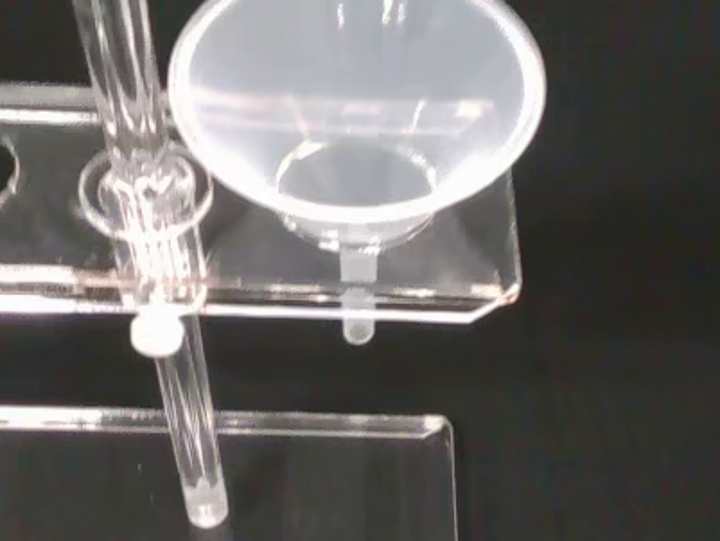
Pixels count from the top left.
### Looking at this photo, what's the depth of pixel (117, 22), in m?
0.256 m

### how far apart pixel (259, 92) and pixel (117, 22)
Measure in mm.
43 mm

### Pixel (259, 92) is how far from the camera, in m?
0.287 m

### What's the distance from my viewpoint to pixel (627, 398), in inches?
19.0 in

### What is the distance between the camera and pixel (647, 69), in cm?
64.1 cm

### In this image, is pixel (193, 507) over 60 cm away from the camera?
No

